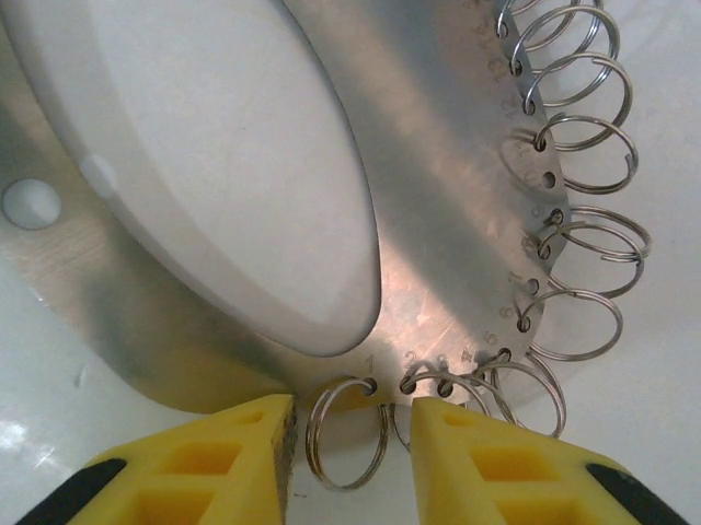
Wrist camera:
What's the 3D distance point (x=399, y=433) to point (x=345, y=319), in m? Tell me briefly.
distance from point (x=399, y=433) to point (x=345, y=319) is roughly 0.031 metres
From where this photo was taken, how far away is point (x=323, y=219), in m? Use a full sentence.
The estimated depth of point (x=323, y=219) from the camera is 0.097 metres.
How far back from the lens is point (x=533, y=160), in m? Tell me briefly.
In camera coordinates, point (x=533, y=160) has a depth of 0.112 metres.
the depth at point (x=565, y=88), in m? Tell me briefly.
The camera's distance to point (x=565, y=88) comes out to 0.115 metres.
